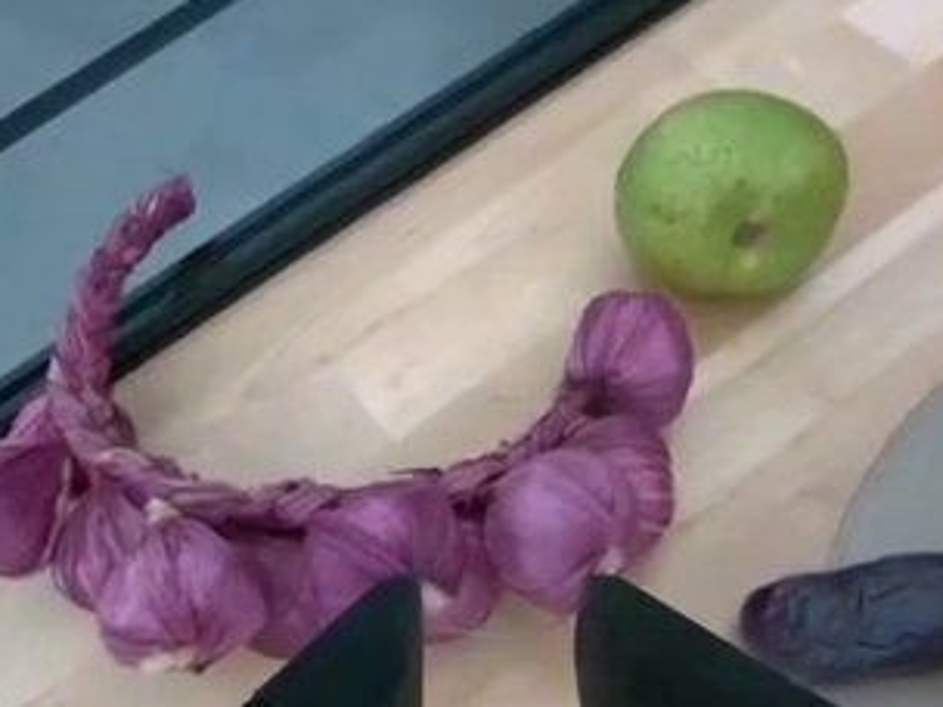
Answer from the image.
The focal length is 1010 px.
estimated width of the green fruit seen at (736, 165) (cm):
8
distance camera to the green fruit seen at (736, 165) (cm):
34
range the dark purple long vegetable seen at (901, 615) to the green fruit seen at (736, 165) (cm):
16
